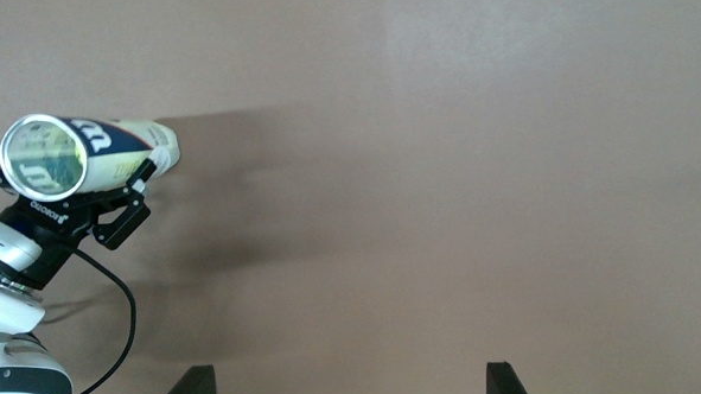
fingertips to the can near column 56, row 157 along approach axis: 25 centimeters.
TCP correction for the can near column 56, row 157: Left 28 centimeters, up 7 centimeters.
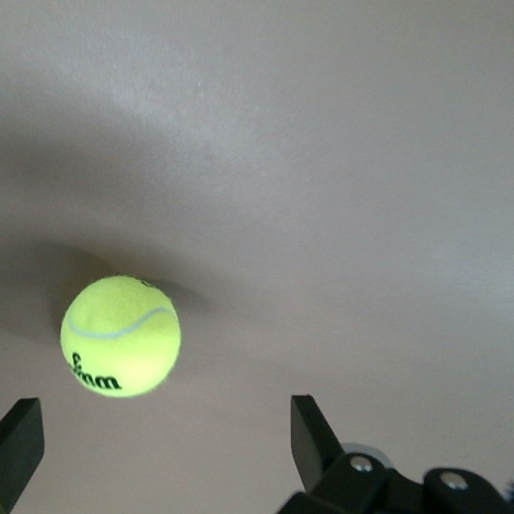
fingertips to the tennis ball near column 120, row 327 along approach axis: 6 centimeters.
TCP correction for the tennis ball near column 120, row 327: Left 3 centimeters, up 1 centimeter.
